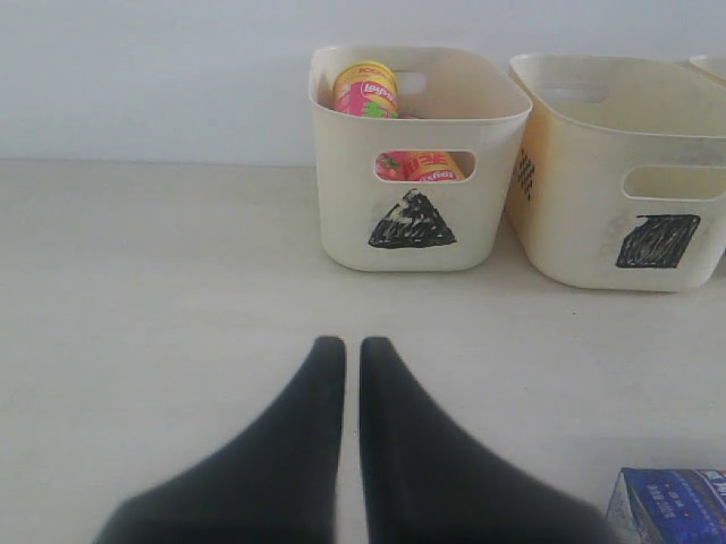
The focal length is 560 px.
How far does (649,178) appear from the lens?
44.4 centimetres

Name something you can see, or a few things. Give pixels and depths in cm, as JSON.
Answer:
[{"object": "triangle bin", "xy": [413, 220], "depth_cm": 45.4}, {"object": "pink-red chip tube", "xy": [365, 87], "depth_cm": 56.1}, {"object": "milk pouch", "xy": [673, 504], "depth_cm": 25.9}, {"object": "square bin", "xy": [659, 240], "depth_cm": 44.4}]

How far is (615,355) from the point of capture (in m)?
0.415

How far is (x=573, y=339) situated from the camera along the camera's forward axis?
42.8cm

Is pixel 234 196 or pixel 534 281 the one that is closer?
pixel 534 281

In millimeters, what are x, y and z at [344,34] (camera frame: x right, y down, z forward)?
(-18, -229, 605)

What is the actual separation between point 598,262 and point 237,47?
0.426 m

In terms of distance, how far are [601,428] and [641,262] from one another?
0.535ft

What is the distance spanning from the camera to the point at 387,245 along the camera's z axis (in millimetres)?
468

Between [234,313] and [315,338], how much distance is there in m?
0.073

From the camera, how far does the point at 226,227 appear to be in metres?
0.553

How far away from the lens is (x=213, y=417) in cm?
35.1

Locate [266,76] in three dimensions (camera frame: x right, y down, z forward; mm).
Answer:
(-106, -190, 626)

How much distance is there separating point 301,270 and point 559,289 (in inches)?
8.85

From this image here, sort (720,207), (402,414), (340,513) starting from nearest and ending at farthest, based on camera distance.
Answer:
(402,414), (340,513), (720,207)

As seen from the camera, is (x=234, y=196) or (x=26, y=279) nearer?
(x=26, y=279)

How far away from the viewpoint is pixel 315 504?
0.184ft

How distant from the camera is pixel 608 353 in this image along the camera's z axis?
1.367 feet
